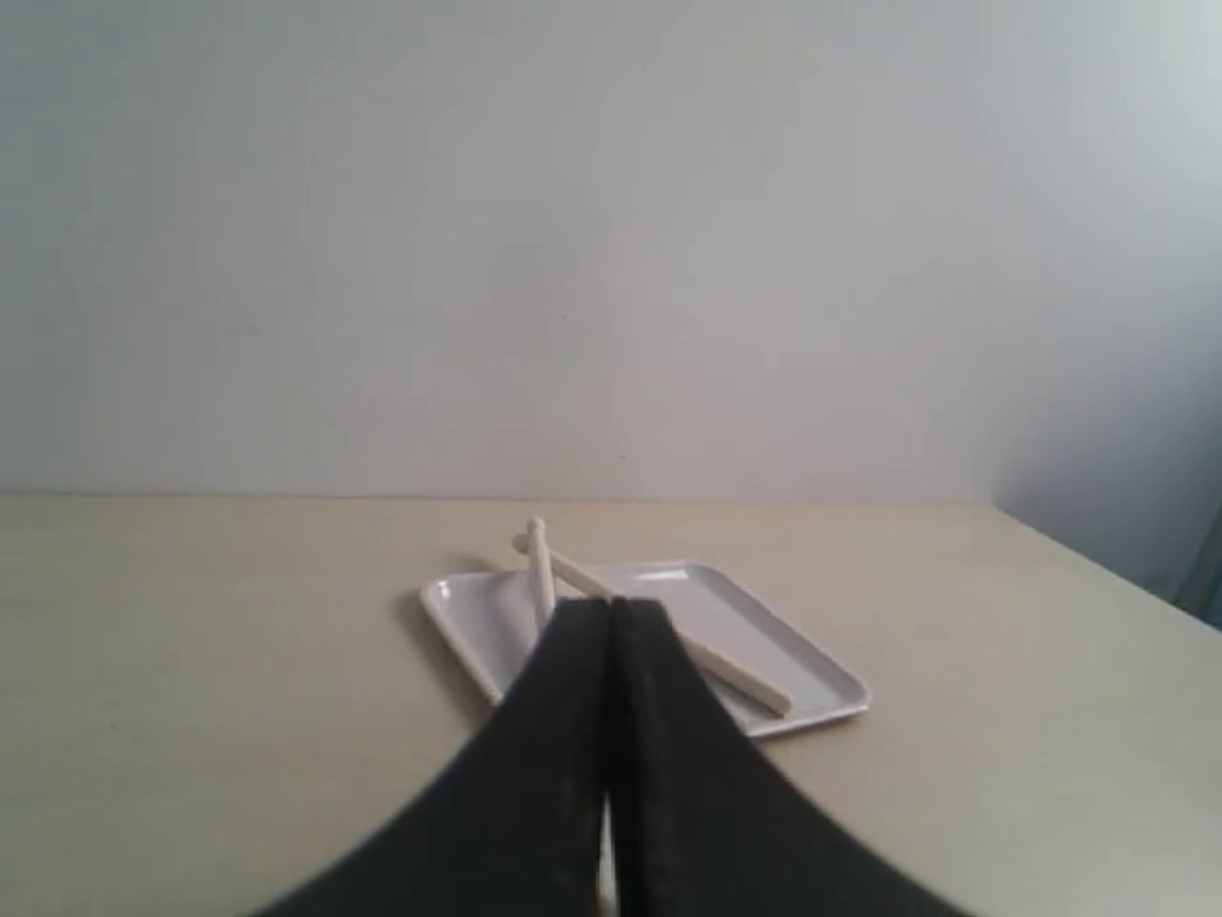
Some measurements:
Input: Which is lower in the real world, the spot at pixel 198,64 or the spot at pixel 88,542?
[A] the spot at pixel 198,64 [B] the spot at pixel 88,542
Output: B
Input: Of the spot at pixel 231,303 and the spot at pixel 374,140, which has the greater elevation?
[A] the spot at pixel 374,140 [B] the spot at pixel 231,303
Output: A
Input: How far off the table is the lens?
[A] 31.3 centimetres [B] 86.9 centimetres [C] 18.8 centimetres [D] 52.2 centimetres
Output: A
